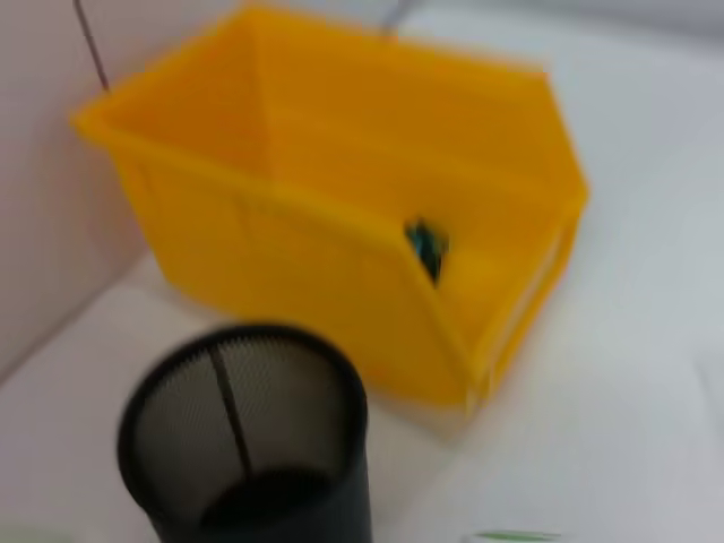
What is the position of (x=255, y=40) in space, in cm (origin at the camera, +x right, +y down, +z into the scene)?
(-5.5, -12.9, 38.2)

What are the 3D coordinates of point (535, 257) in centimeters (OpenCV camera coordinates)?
(8.4, -0.8, 32.0)

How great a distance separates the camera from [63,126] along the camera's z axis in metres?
0.350

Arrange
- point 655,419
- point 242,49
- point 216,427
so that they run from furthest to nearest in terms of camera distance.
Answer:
point 242,49 → point 655,419 → point 216,427

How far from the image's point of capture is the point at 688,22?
0.562m

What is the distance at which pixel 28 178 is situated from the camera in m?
0.341

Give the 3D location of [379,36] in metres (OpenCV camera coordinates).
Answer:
(0.013, -0.120, 0.348)

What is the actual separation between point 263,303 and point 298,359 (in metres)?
0.103

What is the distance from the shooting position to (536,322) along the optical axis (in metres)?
0.370

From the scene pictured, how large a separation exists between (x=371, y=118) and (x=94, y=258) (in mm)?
177

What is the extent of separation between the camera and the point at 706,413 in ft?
1.072

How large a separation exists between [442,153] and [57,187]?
20.3cm

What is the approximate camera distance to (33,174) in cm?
34.4

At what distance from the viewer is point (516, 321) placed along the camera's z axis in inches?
12.60

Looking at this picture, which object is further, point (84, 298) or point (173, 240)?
point (84, 298)

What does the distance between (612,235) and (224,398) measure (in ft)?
0.838

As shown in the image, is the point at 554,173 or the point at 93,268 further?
the point at 93,268

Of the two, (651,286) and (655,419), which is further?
(651,286)

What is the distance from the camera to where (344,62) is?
366 mm

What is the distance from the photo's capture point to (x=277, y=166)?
17.32 inches

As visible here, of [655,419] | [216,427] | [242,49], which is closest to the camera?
[216,427]

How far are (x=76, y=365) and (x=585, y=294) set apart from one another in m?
0.279

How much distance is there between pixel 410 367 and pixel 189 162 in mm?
135
